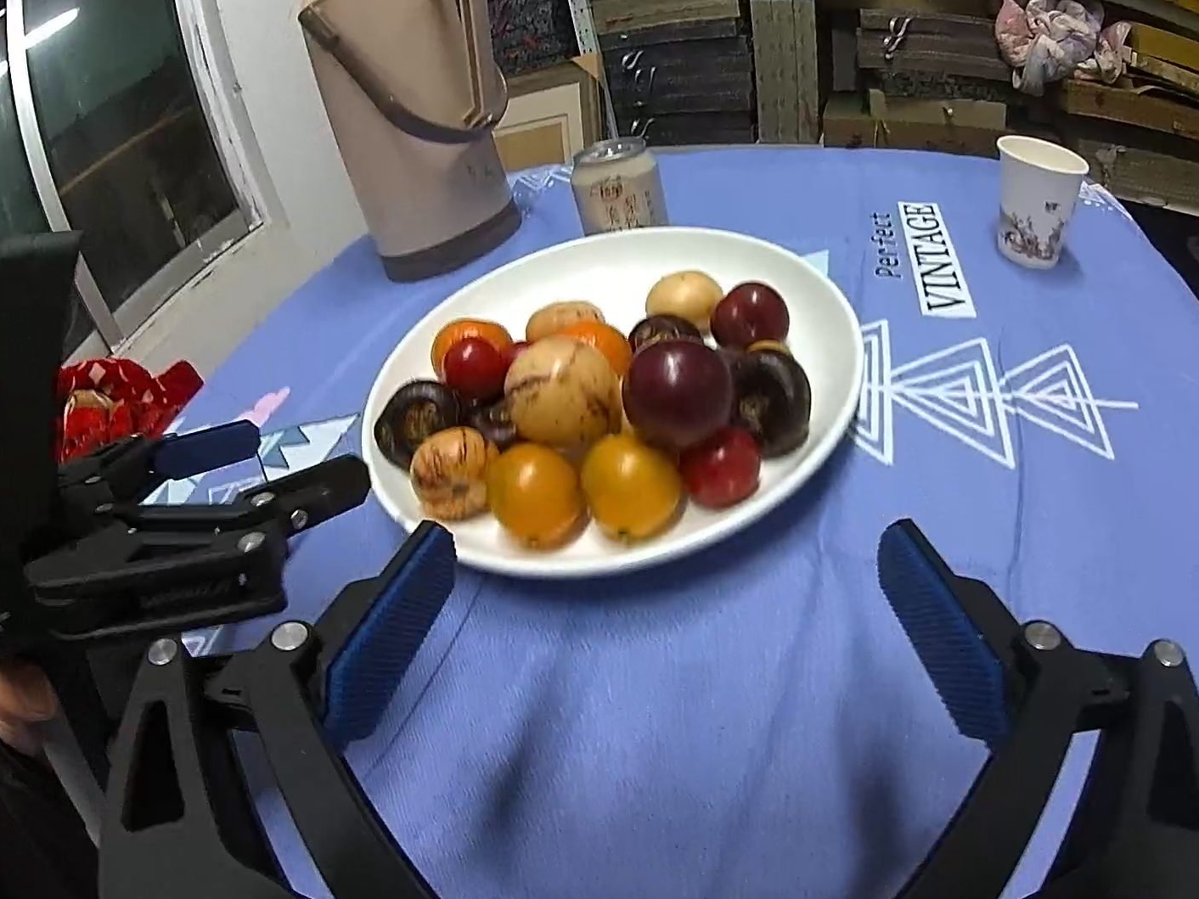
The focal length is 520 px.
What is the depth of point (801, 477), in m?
0.175
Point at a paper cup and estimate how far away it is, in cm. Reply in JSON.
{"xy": [1038, 173], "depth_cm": 26.0}
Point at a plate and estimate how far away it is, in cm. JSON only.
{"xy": [614, 268], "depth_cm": 35.0}
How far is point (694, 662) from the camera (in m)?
0.164
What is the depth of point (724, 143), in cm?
129.0
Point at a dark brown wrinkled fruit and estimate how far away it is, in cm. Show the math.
Location: (769, 379)
Opposite edges: (770, 350), (772, 456)
Size in pixels = √((772 - 770)² + (456 - 350)²) = 106 px
Real size ≈ 4.3 cm
Distance from the camera = focal length × real size / size in pixels = 520 × 4.3 / 106 = 21.1 cm
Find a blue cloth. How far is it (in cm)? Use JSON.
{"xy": [717, 736], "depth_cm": 14.2}
